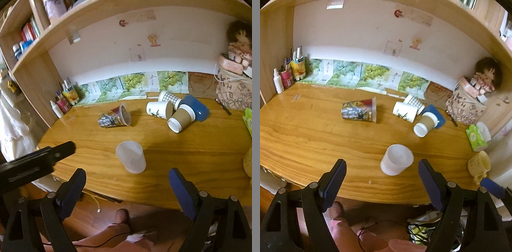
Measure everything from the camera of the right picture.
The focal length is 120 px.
[request] How far does the camera sit from the wooden desk located at (303, 136), in inches?
[reply] 12.4 in.
[request] If you measured straight from the wooden desk located at (303, 136) to the spot at (423, 200) with a ruler, what would you get, in inches?
[reply] 16.5 in.
[request] Which is further off, the spot at (308, 62) or the spot at (384, 170)?
[reply] The spot at (308, 62).
[request] With the spot at (382, 169) as zero, what's the depth of the spot at (357, 80), in inches?
[reply] 10.2 in.
[request] Under 50 in from the camera, the spot at (428, 81)? Write 1 for yes and 0 for no.
[reply] 1
